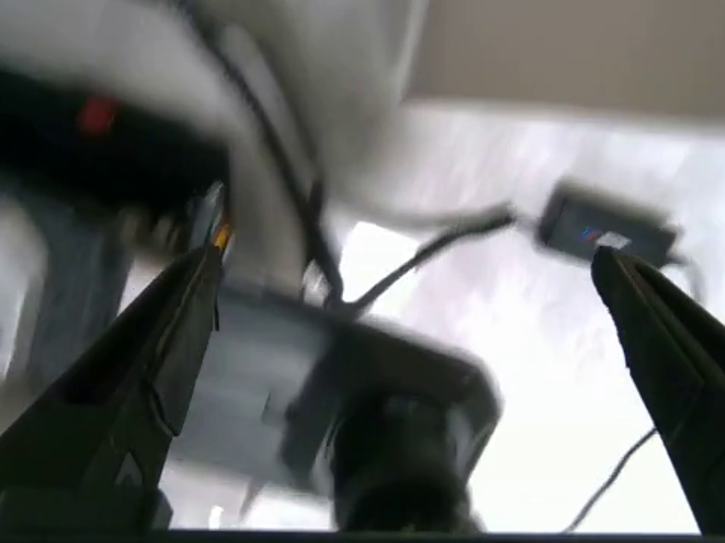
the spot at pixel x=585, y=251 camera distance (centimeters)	79.4
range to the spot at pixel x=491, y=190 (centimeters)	79.2
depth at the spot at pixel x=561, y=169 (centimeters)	78.1
